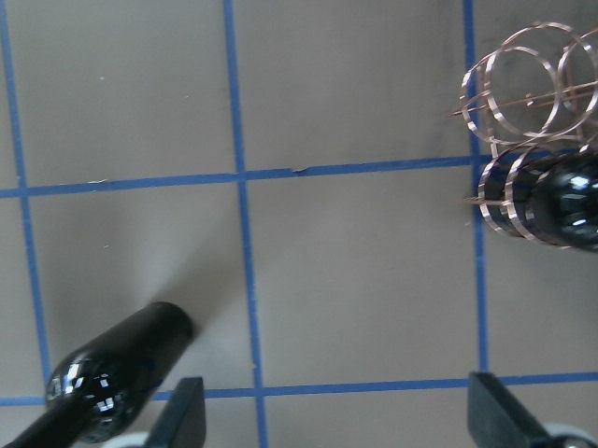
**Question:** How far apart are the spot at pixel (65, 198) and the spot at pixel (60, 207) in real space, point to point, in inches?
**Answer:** 0.5

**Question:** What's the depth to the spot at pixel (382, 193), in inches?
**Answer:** 17.4

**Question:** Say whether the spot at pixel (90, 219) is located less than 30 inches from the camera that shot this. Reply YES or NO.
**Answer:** YES.

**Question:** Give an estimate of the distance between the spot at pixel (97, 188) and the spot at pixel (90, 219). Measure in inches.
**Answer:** 1.4

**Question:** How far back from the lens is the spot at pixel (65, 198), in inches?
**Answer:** 18.2

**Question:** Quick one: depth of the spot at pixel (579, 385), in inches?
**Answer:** 17.7

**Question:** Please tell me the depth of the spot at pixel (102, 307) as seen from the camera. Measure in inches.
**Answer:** 18.5

